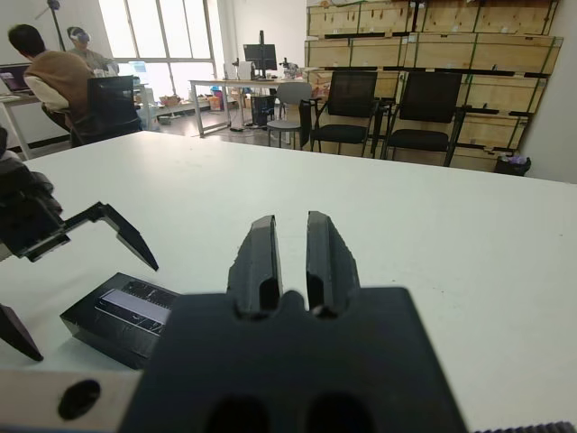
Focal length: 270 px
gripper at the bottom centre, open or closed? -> It's slightly open, with a narrow gap between the fingers.
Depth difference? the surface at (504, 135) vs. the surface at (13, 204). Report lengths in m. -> 2.02 m
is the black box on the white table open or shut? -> Shut
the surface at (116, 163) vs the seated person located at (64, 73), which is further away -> The seated person located at (64, 73)
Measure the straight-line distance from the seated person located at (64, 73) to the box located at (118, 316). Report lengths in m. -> 2.48 m
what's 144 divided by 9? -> 16
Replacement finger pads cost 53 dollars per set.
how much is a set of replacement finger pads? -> 53 dollars
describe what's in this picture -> A gripper points across a white table with a black box and a second gripper at the left, with black chairs, wooden crates and people at desks in the background.
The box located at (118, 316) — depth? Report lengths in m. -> 0.21 m
